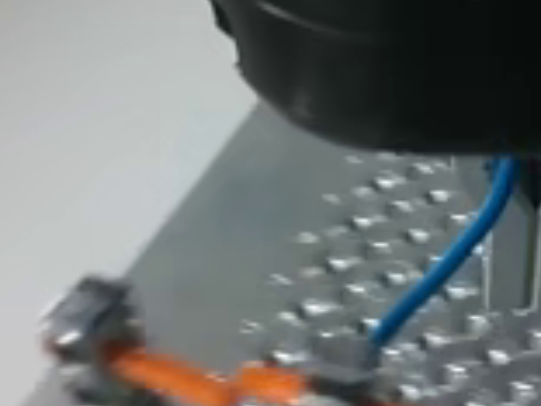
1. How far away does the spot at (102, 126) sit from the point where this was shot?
5.0 feet
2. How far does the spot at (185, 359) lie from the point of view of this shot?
1.1 feet
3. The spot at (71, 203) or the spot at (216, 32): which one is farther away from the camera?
the spot at (216, 32)
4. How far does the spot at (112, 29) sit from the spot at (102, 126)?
0.7 feet
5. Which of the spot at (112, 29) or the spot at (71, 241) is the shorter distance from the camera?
the spot at (71, 241)
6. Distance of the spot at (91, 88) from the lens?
5.2 feet
